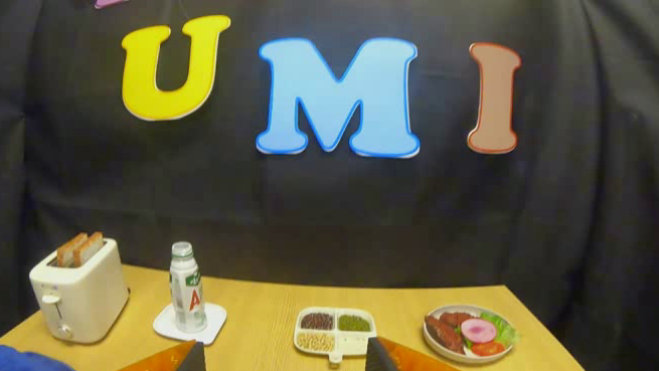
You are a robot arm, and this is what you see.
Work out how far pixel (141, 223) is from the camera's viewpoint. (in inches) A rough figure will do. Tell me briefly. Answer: Along the camera's viewing axis, pixel (141, 223) is 29 inches out.
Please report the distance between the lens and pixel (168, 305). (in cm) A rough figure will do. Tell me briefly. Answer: Pixel (168, 305) is at a depth of 63 centimetres.
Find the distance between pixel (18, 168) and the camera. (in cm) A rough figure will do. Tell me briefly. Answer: The depth of pixel (18, 168) is 66 centimetres.
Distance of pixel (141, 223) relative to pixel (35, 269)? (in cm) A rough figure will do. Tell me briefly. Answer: Going straight from pixel (35, 269) to pixel (141, 223) covers 34 centimetres.
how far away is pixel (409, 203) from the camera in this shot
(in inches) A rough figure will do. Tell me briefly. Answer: From the viewpoint of this photo, pixel (409, 203) is 28 inches away.
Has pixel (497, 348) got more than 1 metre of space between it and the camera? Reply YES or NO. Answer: NO
